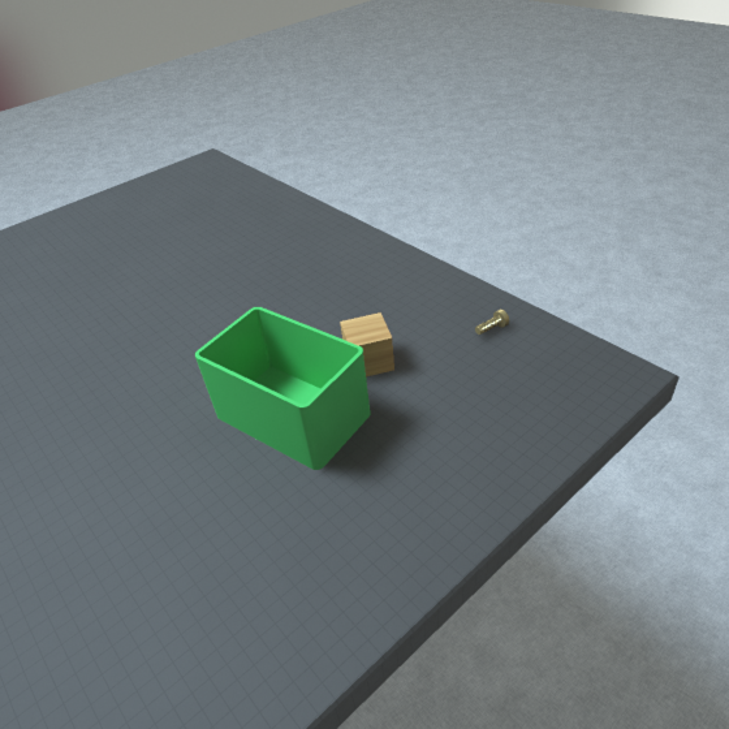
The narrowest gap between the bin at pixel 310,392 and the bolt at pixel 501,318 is 122 mm.
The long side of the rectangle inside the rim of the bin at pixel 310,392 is 101 mm.
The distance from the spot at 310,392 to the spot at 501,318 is 177 mm.
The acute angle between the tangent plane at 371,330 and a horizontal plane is 0°.
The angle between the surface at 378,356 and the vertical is 0°.
